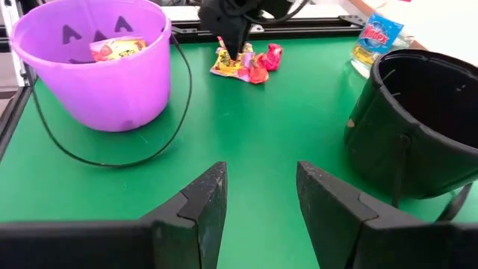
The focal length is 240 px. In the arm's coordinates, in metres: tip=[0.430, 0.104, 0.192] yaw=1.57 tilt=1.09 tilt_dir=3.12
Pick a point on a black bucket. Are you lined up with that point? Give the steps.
Black bucket: at (412, 128)
Spot straight below the gripper: below the picture
Gap right in the picture ≈ 0.162 m
Gap up in the picture ≈ 0.101 m
Picture right, in the arm's axes = (cos(yaw), sin(yaw)) = (cos(1.57), sin(1.57)) = (0.001, 1.000)
Picture up, in the arm's axes = (-sin(yaw), cos(yaw)) = (-1.000, 0.001)
Move = gap right * picture right + gap up * picture up = 0.162 * (0.001, 1.000) + 0.101 * (-1.000, 0.001) = (-0.101, 0.162) m
New position = tip + move = (0.430, 0.104) + (-0.101, 0.162) = (0.329, 0.266) m
Length of the move = sqrt((-0.101)^2 + 0.162^2) = 0.191 m
Lined up (within 0.02 m)? 0.191 >= 0.02, so no
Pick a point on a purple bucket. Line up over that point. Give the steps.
Purple bucket: at (112, 93)
Spot straight below the gripper: below the picture
Gap right in the picture ≈ -0.152 m
Gap up in the picture ≈ 0.160 m
Picture right, in the arm's axes = (cos(yaw), sin(yaw)) = (cos(1.57), sin(1.57)) = (0.001, 1.000)
Picture up, in the arm's axes = (-sin(yaw), cos(yaw)) = (-1.000, 0.001)
Move = gap right * picture right + gap up * picture up = -0.152 * (0.001, 1.000) + 0.160 * (-1.000, 0.001) = (-0.160, -0.152) m
New position = tip + move = (0.430, 0.104) + (-0.160, -0.152) = (0.270, -0.048) m
Length of the move = sqrt((-0.160)^2 + (-0.152)^2) = 0.221 m
Lined up before moving (within 0.02 m)? 0.221 >= 0.02, so no
